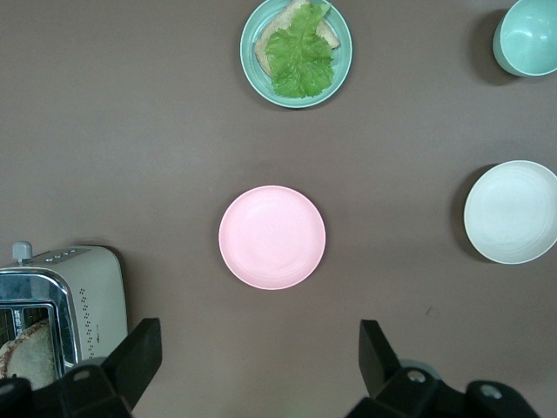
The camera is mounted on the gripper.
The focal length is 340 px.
1. How far away from the viewer does point (195, 181) sit?
64.0 cm.
2. Give an estimate of the distance between point (100, 343) and point (112, 388).
54.9 cm.
3. What's the camera depth reading for point (318, 33)?
58.3 cm.
4. checking depth order, point (100, 343) or point (456, 322) nearer the camera?
Point (100, 343).
